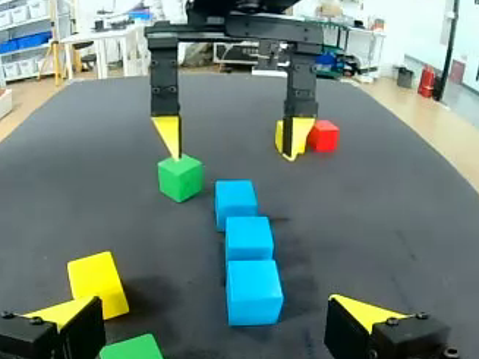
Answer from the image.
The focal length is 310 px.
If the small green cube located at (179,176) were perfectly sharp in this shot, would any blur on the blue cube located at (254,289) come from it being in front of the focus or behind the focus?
In front of the focus.
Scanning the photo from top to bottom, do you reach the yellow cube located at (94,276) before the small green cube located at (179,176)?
No.
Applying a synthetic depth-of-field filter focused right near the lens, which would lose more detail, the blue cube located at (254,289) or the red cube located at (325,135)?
The red cube.
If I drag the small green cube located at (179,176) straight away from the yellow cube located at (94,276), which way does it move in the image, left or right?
Right.
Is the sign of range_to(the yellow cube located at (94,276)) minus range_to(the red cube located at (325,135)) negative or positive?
Negative.
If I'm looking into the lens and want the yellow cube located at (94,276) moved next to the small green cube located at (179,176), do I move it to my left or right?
Left.
